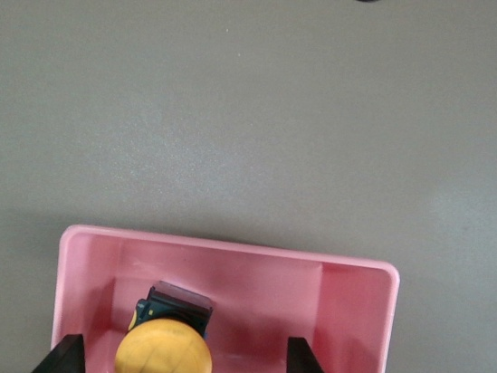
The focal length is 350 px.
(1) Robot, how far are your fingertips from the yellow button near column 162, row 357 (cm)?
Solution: Looks like 3.2 cm.
